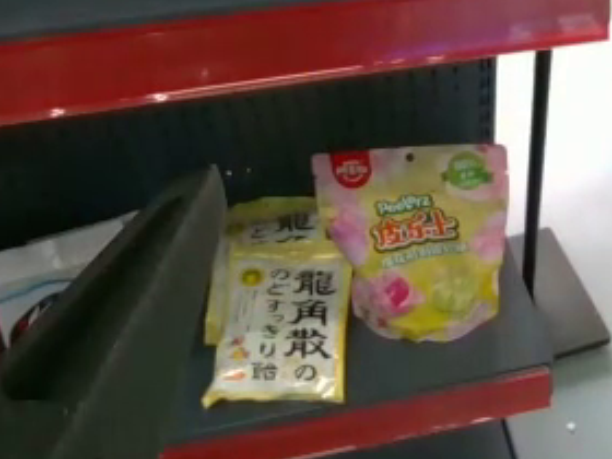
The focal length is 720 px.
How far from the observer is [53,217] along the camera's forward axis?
0.89 m

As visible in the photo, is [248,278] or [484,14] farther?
[248,278]

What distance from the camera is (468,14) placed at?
38.8cm

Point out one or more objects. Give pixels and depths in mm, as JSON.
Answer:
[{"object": "yellow-and-white snack bag", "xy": [276, 307], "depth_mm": 755}, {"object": "pink-and-green bag", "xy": [412, 237], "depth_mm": 662}]

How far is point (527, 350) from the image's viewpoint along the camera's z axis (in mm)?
706

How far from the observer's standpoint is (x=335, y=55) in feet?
1.29

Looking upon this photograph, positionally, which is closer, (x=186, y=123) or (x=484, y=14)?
(x=484, y=14)

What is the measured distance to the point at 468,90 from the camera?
0.81 metres

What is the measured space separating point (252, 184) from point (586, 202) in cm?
104.1

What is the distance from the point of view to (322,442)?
27.93 inches

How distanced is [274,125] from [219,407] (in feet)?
1.02

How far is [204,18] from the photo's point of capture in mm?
389

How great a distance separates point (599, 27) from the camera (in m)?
0.39

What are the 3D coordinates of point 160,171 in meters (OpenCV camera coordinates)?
(-0.160, -0.067, 0.856)

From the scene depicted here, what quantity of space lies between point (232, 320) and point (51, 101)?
1.267 feet

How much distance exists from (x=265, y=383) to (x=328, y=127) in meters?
0.30

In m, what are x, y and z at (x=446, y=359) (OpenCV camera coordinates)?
(0.141, 0.130, 0.713)

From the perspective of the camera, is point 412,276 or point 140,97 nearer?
point 140,97
